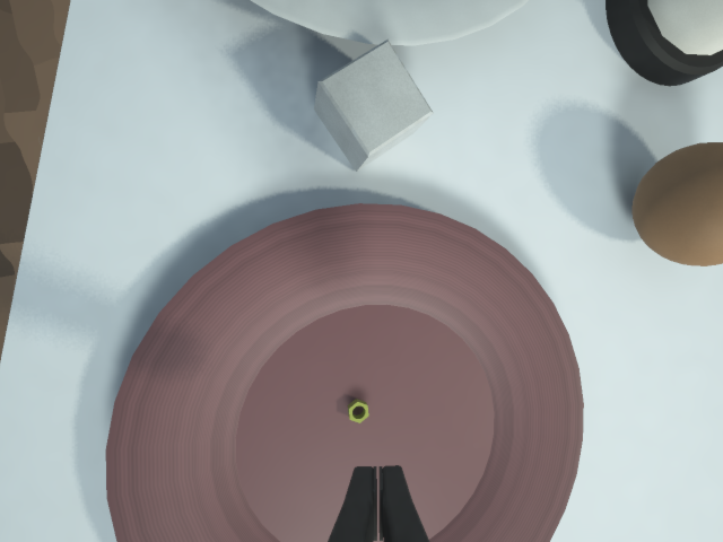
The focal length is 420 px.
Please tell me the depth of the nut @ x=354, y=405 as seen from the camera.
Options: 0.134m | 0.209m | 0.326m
0.209m
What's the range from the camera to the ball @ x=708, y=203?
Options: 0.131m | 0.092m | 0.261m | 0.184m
0.184m
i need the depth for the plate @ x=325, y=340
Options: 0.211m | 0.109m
0.211m
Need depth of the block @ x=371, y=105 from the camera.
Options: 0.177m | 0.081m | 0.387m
0.177m
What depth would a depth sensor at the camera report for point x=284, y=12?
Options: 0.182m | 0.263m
0.182m
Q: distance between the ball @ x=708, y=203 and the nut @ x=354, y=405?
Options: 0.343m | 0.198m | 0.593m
0.198m
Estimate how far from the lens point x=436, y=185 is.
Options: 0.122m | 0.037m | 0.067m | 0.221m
0.221m
